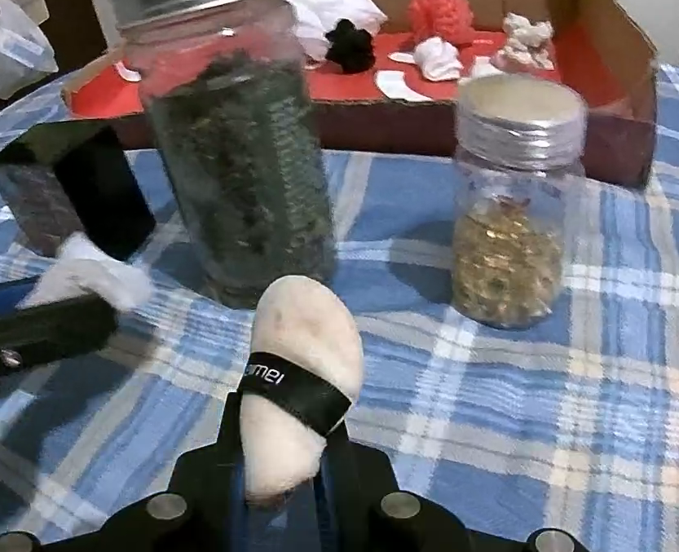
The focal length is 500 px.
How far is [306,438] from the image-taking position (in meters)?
0.09

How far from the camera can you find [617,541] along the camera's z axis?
108 millimetres

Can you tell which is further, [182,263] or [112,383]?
[182,263]

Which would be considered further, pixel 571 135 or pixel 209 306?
pixel 209 306

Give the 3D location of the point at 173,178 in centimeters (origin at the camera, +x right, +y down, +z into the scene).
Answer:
(-5.7, -3.4, 16.6)

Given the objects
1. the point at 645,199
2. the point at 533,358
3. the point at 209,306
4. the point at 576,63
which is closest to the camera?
the point at 533,358

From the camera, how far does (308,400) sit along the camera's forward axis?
94mm

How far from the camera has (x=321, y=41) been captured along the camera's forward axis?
0.38 meters

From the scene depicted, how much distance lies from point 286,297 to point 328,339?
0.01 metres

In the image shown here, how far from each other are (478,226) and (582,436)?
7.3cm

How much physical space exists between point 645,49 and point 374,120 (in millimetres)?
142

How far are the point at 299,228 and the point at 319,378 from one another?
87 mm

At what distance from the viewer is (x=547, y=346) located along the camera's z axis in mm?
162

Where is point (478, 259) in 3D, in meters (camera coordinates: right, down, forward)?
(0.047, -0.005, 0.164)

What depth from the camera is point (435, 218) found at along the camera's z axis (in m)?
0.22

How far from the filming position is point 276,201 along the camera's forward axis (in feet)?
0.54

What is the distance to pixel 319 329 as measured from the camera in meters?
0.10
